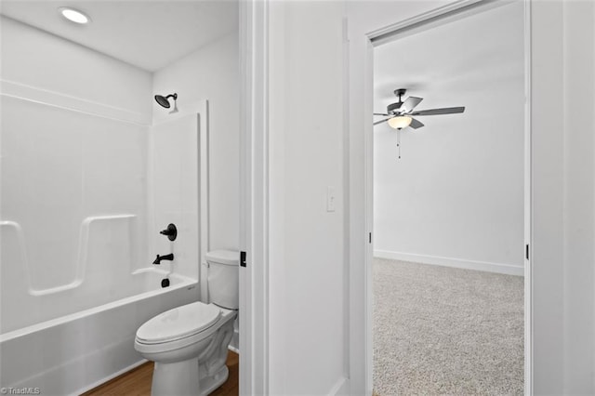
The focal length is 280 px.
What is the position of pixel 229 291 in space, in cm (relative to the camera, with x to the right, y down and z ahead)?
(-45, 61, 180)

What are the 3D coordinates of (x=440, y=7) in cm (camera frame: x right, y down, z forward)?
(66, -88, 128)

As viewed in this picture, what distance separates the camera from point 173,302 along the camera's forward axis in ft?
6.59

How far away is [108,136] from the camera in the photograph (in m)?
2.16

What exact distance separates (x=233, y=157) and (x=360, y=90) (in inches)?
40.6

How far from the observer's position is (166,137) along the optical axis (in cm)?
235

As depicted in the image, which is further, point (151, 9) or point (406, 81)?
point (406, 81)

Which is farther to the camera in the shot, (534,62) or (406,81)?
(406,81)

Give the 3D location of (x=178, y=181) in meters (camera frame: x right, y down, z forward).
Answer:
(-1.01, -0.14, 2.31)

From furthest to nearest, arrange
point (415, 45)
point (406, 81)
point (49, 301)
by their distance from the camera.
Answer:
point (406, 81) → point (415, 45) → point (49, 301)

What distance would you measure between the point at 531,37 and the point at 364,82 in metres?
0.67

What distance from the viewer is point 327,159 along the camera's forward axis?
1.34 m

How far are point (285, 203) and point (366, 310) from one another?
824 mm

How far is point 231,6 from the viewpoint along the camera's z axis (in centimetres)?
188

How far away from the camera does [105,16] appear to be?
1.89 metres

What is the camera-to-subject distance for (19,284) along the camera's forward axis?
1742 millimetres

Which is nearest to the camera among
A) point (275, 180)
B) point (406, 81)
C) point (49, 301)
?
point (275, 180)

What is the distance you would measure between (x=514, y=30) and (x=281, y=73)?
2.75m

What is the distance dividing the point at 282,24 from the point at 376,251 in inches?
177

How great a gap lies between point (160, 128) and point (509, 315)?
141 inches

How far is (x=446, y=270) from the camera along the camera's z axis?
4031 mm

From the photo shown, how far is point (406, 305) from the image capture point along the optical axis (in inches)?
110

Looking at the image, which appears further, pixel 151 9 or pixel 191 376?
pixel 151 9
